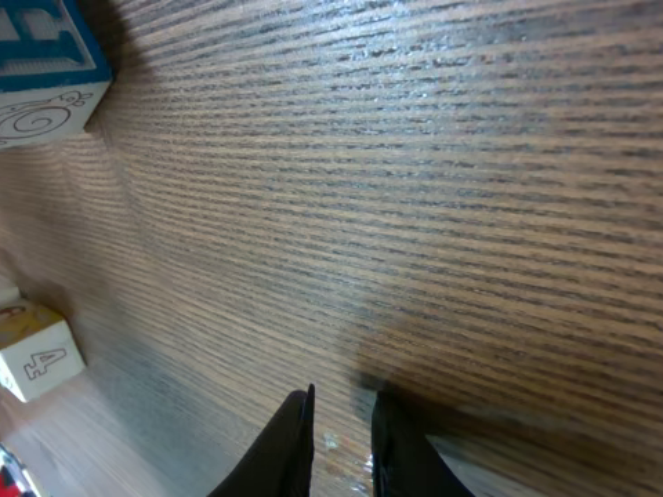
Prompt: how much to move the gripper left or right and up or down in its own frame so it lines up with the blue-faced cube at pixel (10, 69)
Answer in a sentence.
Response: Shift 7.0 centimeters to the left and 6.6 centimeters up.

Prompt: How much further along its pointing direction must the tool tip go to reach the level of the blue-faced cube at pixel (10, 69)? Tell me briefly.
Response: Around 2.7 centimeters forward.

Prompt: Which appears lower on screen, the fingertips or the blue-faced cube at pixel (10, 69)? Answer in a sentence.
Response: The fingertips are lower in the picture.

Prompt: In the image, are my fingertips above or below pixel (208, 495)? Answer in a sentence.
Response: The fingertips appear above pixel (208, 495) in the image.

